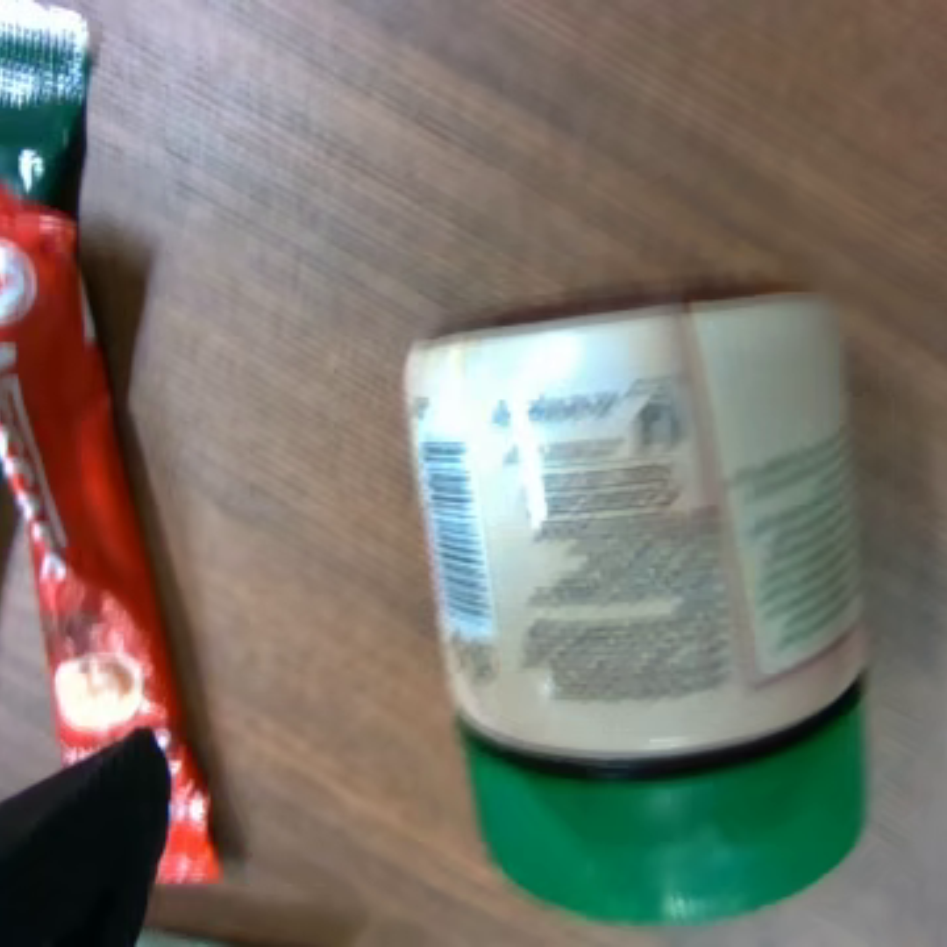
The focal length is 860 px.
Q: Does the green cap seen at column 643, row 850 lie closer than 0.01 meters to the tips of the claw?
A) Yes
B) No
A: B
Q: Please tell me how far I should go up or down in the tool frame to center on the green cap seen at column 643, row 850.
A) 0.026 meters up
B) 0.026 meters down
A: B
